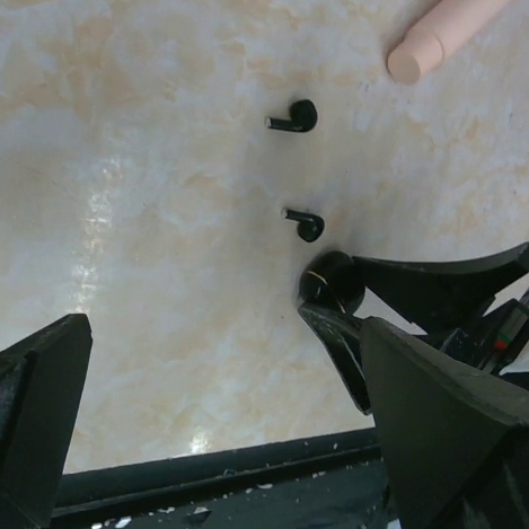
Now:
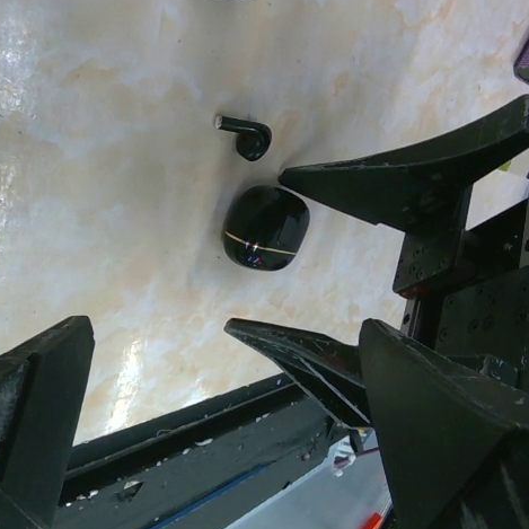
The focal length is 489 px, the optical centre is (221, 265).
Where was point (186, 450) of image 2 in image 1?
[249, 490]
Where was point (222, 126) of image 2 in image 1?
[287, 216]
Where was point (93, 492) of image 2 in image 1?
[170, 508]
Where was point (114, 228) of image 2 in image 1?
[206, 285]
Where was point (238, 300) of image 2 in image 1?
[298, 356]
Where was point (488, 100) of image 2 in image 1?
[527, 203]
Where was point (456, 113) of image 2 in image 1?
[493, 212]
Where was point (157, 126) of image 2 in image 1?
[241, 215]
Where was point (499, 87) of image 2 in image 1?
out of view
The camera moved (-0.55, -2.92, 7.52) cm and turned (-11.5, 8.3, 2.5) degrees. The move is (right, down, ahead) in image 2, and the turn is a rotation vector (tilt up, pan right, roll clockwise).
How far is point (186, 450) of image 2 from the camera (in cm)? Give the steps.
In image 1: (249, 490)
Lens distortion: small
With the camera's turn undone = (249, 490) rotated by (11.5, -8.3, -2.5) degrees = (185, 380)
Disparity in y = 380 − 450 = -70 px
Pixels from centre = 380 − 265 = 115 px
Depth = (focal length × move down − pixels from centre × move ahead) / disparity = (489 × (-2.92) − 115 × 7.52) / (-70) = (-1427.88 − 864.8) / (-70) = -2292.68 / (-70) = 32.8 cm
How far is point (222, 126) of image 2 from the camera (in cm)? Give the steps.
In image 1: (287, 216)
Lens distortion: small
With the camera's turn undone = (287, 216) rotated by (11.5, -8.3, -2.5) degrees = (212, 113)
Disparity in y = 113 − 126 = -13 px
Pixels from centre = 113 − 265 = -152 px
Depth = (focal length × move down − pixels from centre × move ahead) / disparity = (489 × (-2.92) − (-152) × 7.52) / (-13) = (-1427.88 − (-1143.04)) / (-13) = -284.84 / (-13) = 21.9 cm
